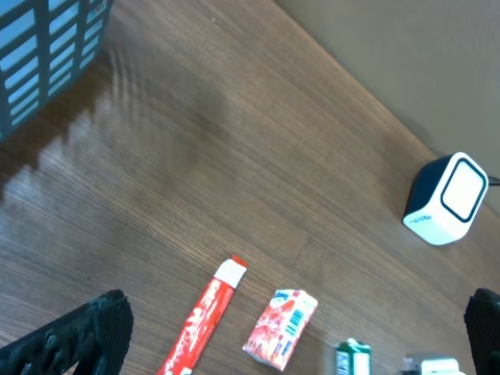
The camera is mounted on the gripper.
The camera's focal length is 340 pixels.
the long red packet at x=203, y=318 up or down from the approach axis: Down.
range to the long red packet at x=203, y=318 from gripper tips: 0.269m.
